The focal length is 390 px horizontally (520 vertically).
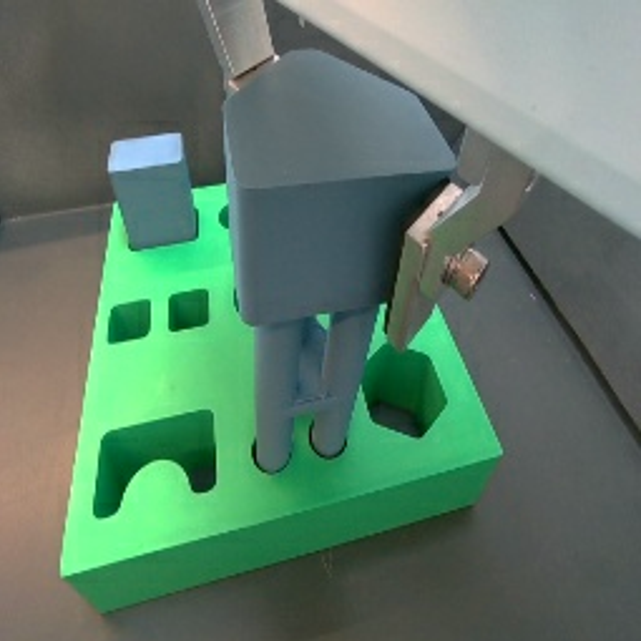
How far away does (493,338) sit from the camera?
0.327 m

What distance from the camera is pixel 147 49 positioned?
1.183ft

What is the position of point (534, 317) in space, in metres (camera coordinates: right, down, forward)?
(0.185, -0.002, 0.341)

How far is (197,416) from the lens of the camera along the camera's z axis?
22.6 centimetres

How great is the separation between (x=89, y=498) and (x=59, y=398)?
0.117 meters

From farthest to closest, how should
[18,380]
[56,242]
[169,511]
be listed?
[56,242] → [18,380] → [169,511]

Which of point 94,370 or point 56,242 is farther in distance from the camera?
point 56,242

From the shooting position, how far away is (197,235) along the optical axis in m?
0.309

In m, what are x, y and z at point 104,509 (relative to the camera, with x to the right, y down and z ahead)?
(-0.115, 0.076, 0.205)

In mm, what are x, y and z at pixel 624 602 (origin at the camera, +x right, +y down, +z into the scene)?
(174, 121, 227)

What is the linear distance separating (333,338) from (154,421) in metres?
0.117

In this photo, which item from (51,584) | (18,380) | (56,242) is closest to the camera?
(51,584)

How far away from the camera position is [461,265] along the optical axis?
107mm

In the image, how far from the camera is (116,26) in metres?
0.348

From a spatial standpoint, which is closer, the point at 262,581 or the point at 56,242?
the point at 262,581

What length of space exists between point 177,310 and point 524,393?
26.3 centimetres

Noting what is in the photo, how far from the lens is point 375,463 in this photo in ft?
0.694

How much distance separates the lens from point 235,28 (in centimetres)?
13.4

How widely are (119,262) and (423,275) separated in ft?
0.816

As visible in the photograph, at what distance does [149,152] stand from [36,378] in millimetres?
155

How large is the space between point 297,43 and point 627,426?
37.8cm

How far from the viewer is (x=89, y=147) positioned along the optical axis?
380mm
